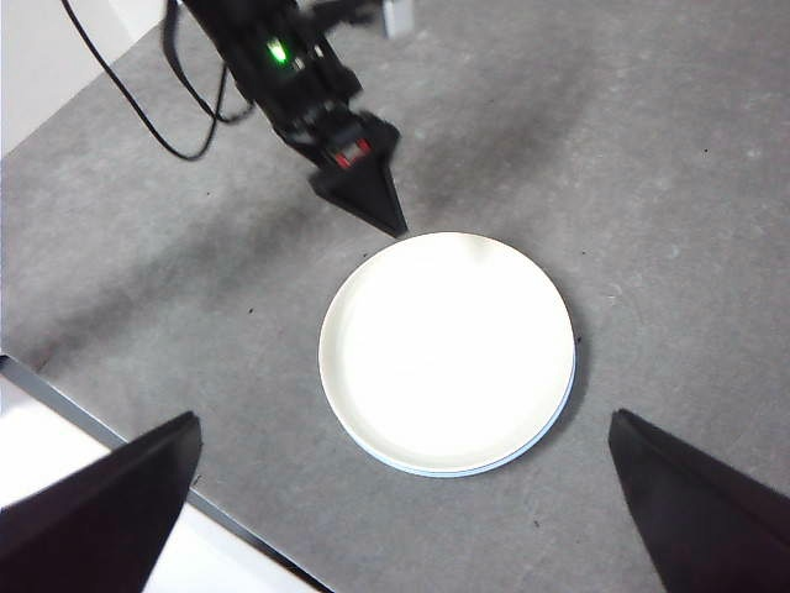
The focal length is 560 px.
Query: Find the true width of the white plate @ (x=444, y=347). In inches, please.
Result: That'd be about 8.1 inches.
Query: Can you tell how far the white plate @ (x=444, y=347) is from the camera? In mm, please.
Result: Somewhere near 466 millimeters.
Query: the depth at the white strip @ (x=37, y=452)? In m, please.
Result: Estimated at 0.490 meters.
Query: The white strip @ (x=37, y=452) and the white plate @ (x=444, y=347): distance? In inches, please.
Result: roughly 14.5 inches
